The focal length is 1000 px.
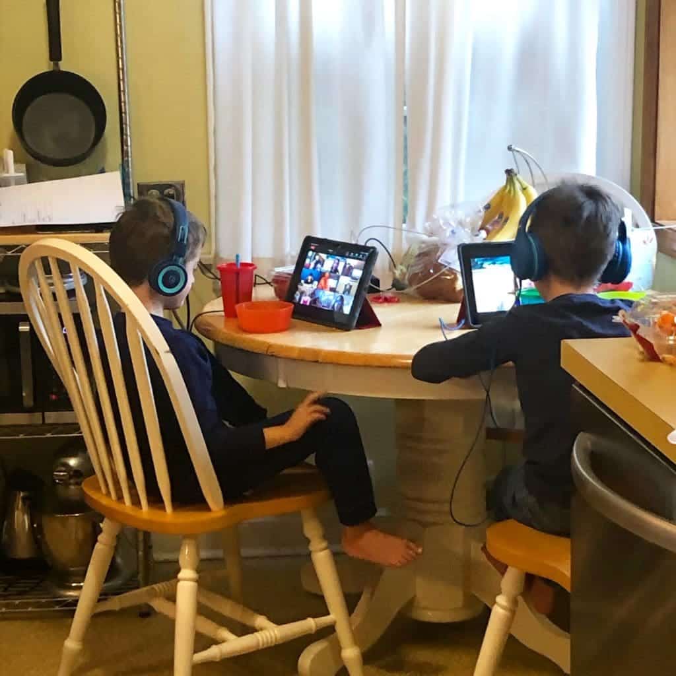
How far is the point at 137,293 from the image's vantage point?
196 centimetres

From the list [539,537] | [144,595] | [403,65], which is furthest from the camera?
[403,65]

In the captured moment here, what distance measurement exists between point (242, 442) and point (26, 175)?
1.14 metres

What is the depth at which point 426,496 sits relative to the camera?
2252 millimetres

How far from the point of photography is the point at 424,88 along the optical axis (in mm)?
2574

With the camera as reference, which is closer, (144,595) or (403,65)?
(144,595)

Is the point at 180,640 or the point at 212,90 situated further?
the point at 212,90

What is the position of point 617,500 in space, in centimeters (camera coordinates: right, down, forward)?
(30, 17, 106)

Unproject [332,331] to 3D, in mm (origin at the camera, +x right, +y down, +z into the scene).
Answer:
(-12, -13, 2049)

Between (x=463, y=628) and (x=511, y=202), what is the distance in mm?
1040

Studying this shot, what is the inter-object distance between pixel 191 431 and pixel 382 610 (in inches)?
29.4

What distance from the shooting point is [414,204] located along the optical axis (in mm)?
2617

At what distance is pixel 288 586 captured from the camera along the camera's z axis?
105 inches

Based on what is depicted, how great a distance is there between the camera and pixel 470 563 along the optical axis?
227 cm

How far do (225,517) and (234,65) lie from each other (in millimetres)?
1264

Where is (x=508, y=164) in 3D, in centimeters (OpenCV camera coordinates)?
(45, -46, 265)

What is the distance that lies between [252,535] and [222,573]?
466 millimetres

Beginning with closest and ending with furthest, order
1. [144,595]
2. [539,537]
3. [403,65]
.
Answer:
[539,537], [144,595], [403,65]

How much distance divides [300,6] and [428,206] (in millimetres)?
605

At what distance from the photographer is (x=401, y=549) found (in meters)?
2.04

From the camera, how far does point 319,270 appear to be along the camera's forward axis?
2.16 meters

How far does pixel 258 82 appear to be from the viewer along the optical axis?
2.58 metres

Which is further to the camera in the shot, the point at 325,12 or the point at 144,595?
the point at 325,12
